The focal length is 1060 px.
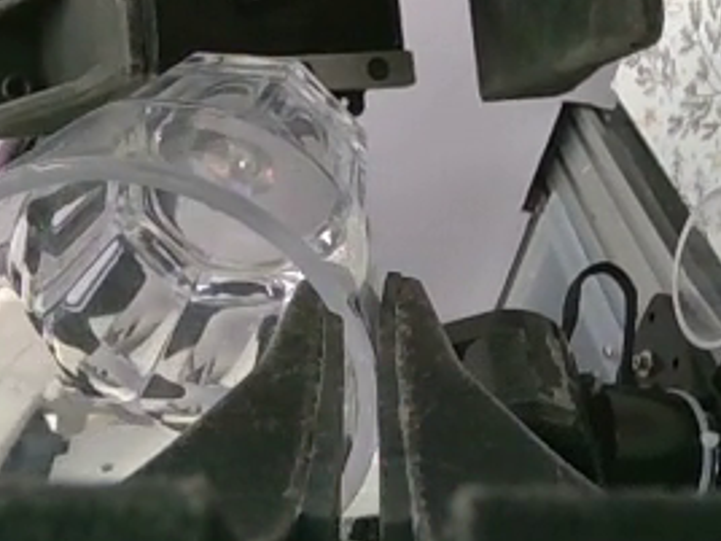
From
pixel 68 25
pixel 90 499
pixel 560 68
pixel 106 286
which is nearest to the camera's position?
pixel 90 499

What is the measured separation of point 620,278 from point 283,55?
419 millimetres

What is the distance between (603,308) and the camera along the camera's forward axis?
666 millimetres

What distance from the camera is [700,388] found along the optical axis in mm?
536

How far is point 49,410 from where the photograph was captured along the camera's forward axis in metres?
0.15

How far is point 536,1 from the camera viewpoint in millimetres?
222

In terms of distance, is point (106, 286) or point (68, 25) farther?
point (68, 25)

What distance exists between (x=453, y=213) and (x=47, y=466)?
66.7 cm

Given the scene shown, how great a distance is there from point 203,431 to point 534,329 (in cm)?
41.4

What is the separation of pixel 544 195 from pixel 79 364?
26.50 inches

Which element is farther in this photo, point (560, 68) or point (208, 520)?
point (560, 68)

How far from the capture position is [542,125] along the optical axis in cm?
77.0

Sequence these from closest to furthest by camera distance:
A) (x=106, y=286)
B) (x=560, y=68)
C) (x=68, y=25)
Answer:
(x=106, y=286)
(x=68, y=25)
(x=560, y=68)

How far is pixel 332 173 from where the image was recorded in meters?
0.15

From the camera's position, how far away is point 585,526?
34 mm

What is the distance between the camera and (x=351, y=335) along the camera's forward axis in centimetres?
12.3

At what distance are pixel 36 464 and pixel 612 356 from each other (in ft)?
1.72

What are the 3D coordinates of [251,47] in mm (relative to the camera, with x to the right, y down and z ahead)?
(-26, -54, 252)

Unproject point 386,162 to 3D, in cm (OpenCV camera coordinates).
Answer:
(1.9, -8.0, 77.7)

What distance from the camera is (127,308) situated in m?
0.16

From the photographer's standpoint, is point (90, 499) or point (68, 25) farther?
point (68, 25)

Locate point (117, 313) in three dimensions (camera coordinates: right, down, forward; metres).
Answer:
(-0.036, 0.006, 0.156)

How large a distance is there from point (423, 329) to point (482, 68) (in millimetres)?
146
